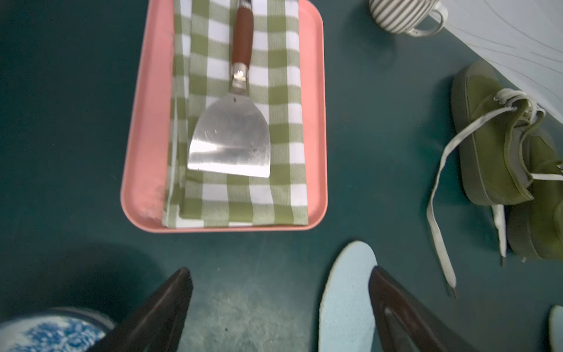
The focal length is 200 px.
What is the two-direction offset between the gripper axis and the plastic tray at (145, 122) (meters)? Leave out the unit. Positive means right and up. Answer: [-0.139, 0.037]
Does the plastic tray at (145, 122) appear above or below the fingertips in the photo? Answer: above
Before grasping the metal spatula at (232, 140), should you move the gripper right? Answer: no
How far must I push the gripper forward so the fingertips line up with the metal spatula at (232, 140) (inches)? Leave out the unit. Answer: 5.5
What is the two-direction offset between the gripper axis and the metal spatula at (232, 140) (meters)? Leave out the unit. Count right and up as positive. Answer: [-0.050, 0.020]
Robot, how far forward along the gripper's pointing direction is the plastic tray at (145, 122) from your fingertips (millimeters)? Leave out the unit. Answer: 142
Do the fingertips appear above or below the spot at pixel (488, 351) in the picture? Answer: above
